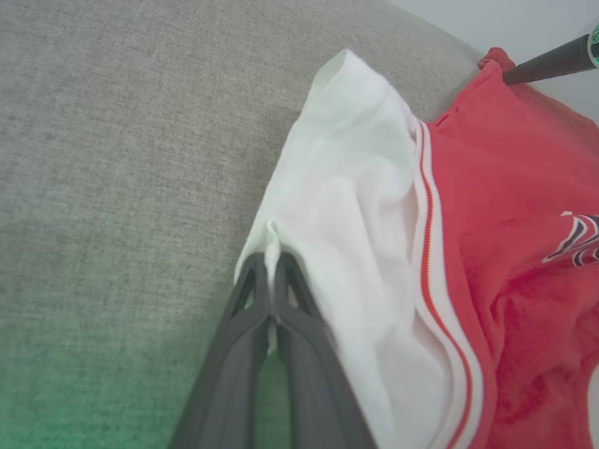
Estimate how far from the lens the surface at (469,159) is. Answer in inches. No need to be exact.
around 7 inches
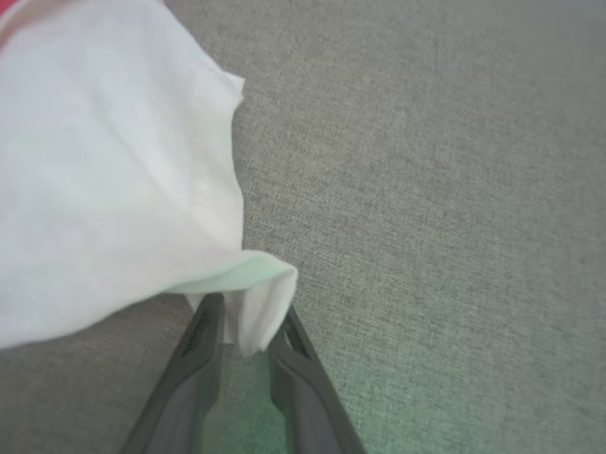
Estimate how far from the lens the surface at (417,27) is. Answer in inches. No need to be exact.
around 8 inches
